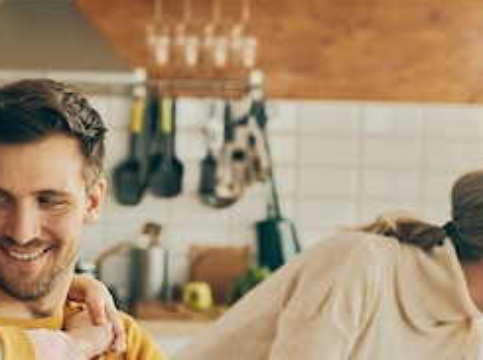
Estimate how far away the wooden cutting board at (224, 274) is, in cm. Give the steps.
Edges: (187, 263), (254, 263)
Actual span ≈ 22.1 cm
Apparent span = 254 − 187 = 67 px
Focal length ≈ 1240 px
Depth = focal length × actual span / apparent span = 1240 × 22.1 / 67 = 409.0 cm
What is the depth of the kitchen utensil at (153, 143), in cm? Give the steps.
Edges: (152, 94), (152, 190)
Actual span ≈ 31.9 cm
Apparent span = 190 − 94 = 96 px
Depth = focal length × actual span / apparent span = 1240 × 31.9 / 96 = 412.0 cm
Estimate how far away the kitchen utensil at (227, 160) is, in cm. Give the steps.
Edges: (231, 103), (221, 207)
Actual span ≈ 34.6 cm
Apparent span = √((231 − 221)² + (207 − 103)²) = 104 px
Depth = focal length × actual span / apparent span = 1240 × 34.6 / 104 = 412.5 cm
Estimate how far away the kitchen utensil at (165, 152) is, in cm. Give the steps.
Edges: (170, 95), (164, 199)
Actual span ≈ 34.4 cm
Apparent span = √((170 − 164)² + (199 − 95)²) = 104 px
Depth = focal length × actual span / apparent span = 1240 × 34.4 / 104 = 410.2 cm
